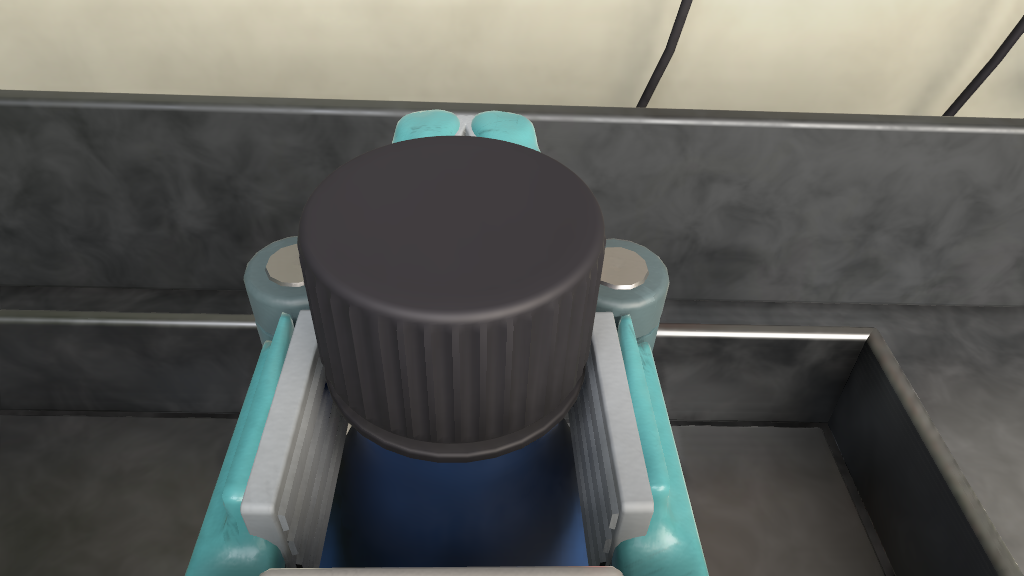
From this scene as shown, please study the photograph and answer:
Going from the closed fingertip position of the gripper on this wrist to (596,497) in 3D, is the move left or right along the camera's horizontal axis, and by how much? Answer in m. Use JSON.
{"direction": "right", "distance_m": 0.019}

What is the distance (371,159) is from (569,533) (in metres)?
0.06

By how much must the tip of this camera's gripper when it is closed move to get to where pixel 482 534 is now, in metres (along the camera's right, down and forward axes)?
(0.005, 0.049, -0.038)

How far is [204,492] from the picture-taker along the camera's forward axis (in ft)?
2.17

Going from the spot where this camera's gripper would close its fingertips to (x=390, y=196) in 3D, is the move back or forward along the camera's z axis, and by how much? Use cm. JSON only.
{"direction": "back", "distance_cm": 5.3}

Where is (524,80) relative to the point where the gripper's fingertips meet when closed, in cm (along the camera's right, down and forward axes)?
(3.3, -39.2, 129.6)

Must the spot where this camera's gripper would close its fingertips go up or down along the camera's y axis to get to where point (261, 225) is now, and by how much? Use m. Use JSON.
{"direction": "up", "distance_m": 0.056}

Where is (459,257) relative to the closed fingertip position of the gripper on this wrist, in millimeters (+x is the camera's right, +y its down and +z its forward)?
(3, 13, -61)

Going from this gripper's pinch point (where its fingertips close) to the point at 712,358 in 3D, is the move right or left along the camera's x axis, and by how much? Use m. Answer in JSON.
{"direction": "right", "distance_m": 0.202}

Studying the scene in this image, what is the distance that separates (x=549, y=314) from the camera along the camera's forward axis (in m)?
0.07

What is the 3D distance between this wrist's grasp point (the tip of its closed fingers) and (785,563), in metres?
0.60

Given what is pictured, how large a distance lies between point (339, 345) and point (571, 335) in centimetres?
2.5

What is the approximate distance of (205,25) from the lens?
1359 millimetres

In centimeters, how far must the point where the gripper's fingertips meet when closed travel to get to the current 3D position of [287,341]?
5.1

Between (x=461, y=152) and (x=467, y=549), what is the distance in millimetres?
52

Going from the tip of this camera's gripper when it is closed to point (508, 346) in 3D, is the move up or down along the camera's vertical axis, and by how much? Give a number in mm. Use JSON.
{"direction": "down", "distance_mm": 22}

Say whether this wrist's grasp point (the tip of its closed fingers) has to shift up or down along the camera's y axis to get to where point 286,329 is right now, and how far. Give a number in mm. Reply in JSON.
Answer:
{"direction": "down", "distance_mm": 21}

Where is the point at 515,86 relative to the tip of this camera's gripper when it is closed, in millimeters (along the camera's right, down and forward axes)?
(16, -382, 1304)

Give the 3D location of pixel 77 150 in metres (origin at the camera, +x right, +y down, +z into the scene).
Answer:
(-0.463, -0.146, 0.775)

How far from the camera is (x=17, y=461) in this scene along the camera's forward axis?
680 mm
